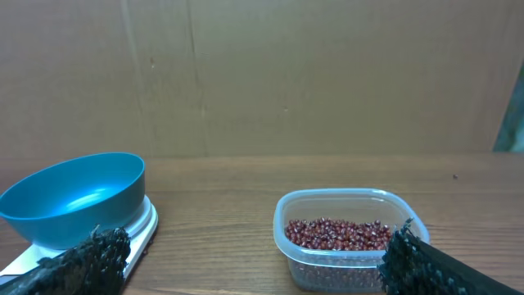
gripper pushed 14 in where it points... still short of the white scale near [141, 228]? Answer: no
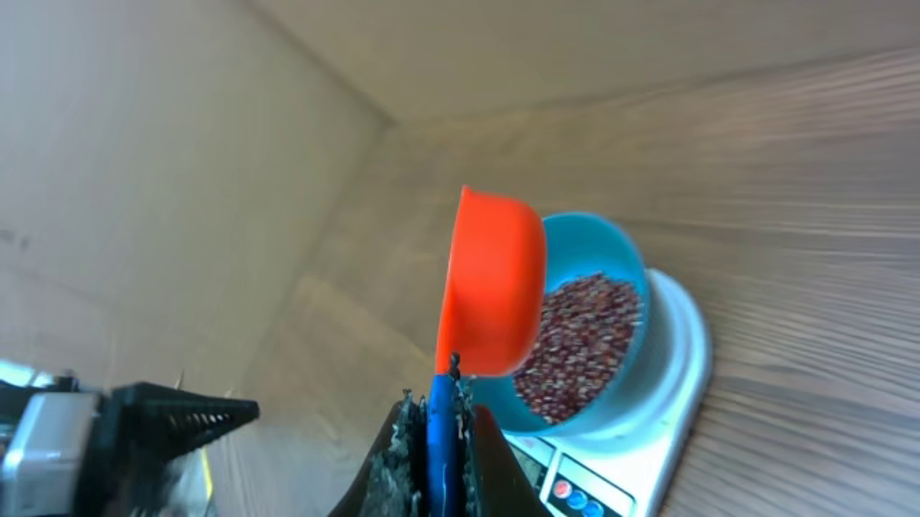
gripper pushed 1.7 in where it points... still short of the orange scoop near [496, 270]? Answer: yes
